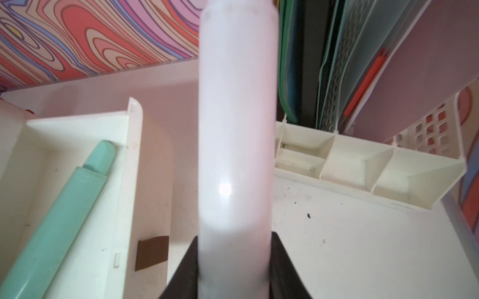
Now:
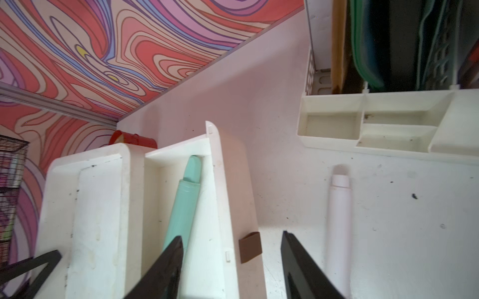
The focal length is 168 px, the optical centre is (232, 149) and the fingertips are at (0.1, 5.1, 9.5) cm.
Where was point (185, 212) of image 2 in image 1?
[73, 209]
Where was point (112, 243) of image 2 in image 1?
out of view
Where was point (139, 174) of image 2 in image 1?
[6, 143]
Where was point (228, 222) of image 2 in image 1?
[129, 216]
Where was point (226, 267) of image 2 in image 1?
[111, 275]
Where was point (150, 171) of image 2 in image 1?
[32, 149]
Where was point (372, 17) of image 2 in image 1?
[293, 58]
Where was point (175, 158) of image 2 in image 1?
[78, 139]
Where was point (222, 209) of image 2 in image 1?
[126, 201]
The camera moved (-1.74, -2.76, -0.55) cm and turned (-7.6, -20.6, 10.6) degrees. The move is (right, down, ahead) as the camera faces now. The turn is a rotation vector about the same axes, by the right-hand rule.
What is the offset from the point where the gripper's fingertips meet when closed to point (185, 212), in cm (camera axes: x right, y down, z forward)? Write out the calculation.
In image 1: (73, 209)
Lens distortion: small, but non-square pixels can throw off triangulation
Depth ~ 23.5 cm
Right of the camera ~ -6.5 cm
Down from the camera ~ 8.2 cm
From the fingertips = (right, down, depth) - fingertips = (-6.5, 8.2, 23.5) - (0.1, 5.1, 9.5) = (-6.6, 3.1, 14.0) cm
Is that point where the fingertips would close? no
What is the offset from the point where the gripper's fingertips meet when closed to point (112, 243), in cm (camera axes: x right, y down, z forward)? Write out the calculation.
In image 1: out of view, so can't triangulate
Depth ~ 23.5 cm
Right of the camera ~ -16.8 cm
Down from the camera ~ 12.4 cm
From the fingertips = (right, down, depth) - fingertips = (-16.8, 12.4, 23.5) - (0.1, 5.1, 9.5) = (-16.9, 7.3, 14.0) cm
Is that point where the fingertips would close? no
